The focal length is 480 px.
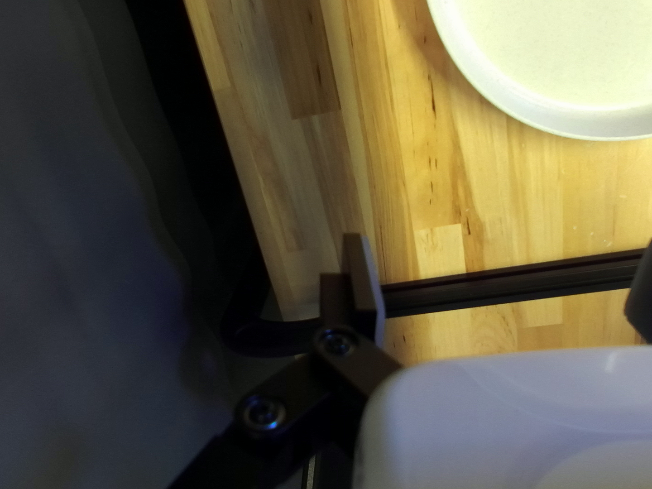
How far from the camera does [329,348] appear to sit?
0.334 feet

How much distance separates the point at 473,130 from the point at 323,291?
0.241 m

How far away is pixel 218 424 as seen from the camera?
0.479 meters

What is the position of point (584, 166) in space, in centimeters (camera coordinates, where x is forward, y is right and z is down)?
(33.6, 17.4, -5.3)

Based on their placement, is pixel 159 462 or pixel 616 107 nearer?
pixel 616 107

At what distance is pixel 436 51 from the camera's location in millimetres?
309

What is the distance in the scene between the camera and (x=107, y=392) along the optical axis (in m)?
0.336

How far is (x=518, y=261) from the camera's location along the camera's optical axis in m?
0.372

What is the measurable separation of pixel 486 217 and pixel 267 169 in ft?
0.534

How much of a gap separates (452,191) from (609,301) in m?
0.157

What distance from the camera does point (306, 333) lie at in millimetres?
376

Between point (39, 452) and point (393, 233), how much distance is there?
27.2 cm

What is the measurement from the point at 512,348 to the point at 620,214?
133mm

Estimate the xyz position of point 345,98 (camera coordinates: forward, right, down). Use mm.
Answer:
(325, 13, -97)

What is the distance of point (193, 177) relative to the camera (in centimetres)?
47.6

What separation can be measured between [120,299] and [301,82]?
211 millimetres

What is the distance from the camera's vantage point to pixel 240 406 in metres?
0.093

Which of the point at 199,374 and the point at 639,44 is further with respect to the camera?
the point at 199,374

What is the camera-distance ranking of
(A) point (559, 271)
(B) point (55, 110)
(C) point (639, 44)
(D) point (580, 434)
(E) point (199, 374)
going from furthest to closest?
(E) point (199, 374), (A) point (559, 271), (B) point (55, 110), (C) point (639, 44), (D) point (580, 434)

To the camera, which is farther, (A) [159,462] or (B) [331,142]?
(A) [159,462]

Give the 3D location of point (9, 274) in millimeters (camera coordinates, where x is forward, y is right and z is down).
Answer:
(273, -185, 18)

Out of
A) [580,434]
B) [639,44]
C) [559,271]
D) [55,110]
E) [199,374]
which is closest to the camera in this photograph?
[580,434]

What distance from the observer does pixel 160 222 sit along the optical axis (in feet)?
1.405
